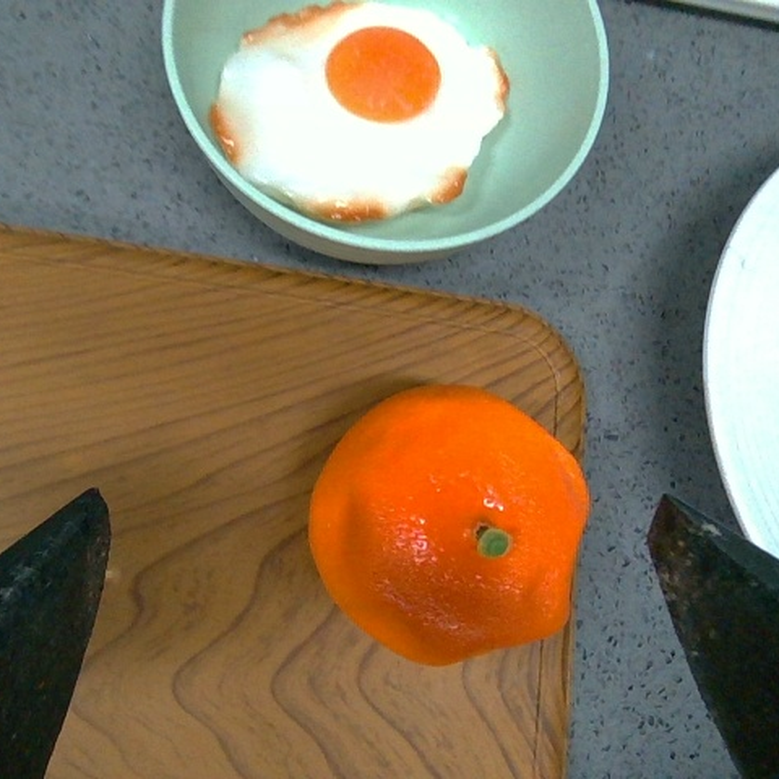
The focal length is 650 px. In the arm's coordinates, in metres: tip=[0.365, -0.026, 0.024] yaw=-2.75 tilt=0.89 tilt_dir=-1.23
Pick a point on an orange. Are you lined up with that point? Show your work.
Orange: at (448, 523)
Going straight down, the gripper lands at: (334, 564)
Gap right in the picture ≈ 0.025 m
Gap up in the picture ≈ 0.008 m
Picture right, in the arm's axes = (cos(yaw), sin(yaw)) = (cos(-2.75), sin(-2.75)) = (-0.924, -0.382)
Picture up, in the arm's axes = (-sin(yaw), cos(yaw)) = (0.382, -0.924)
Move = gap right × picture right + gap up × picture up = 0.025 × (-0.924, -0.382) + 0.008 × (0.382, -0.924) = (-0.020, -0.017) m
Target = tip + move = (0.365, -0.026) + (-0.020, -0.017) = (0.345, -0.043) m
Distance to move = √((-0.020)² + (-0.017)²) = 0.026 m
Lined up (within 0.02 m)? 0.026 ≥ 0.02, so no
